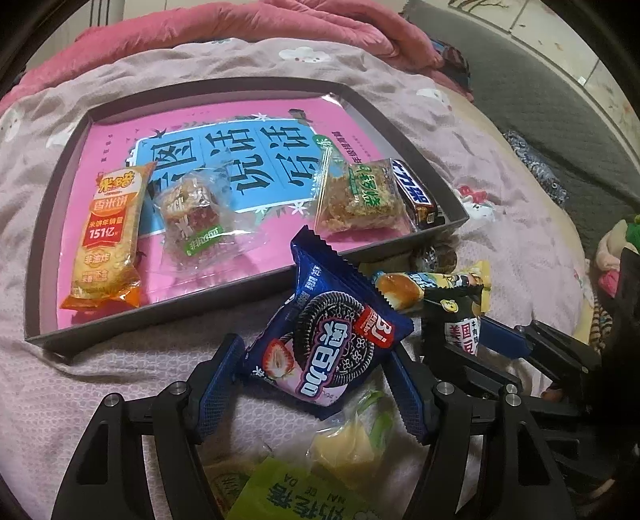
distance from camera to the point at (219, 455) ... 79 mm
the blue Oreo pack near (332, 335) camera distance ... 92 mm
shallower of the Snickers near (415, 191) and the dark shallow tray near (130, 315) ... the dark shallow tray
estimated depth of the orange rice cracker pack near (106, 232) ... 91 mm
